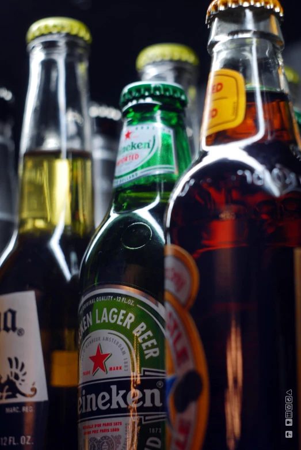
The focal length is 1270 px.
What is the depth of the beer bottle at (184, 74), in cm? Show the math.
Endpoints: (138, 53), (198, 146)
Actual span ≈ 5.1 cm
Span in the image = √((198 − 138)² + (146 − 53)²) = 111 px
Depth = focal length × actual span ÷ span in the image = 1270 × 5.1 ÷ 111 = 58.4 cm
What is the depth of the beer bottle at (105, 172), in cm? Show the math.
Endpoints: (91, 101), (97, 227)
Actual span ≈ 6.2 cm
Span in the image = √((97 − 91)² + (227 − 101)²) = 126 px
Depth = focal length × actual span ÷ span in the image = 1270 × 6.2 ÷ 126 = 62.5 cm
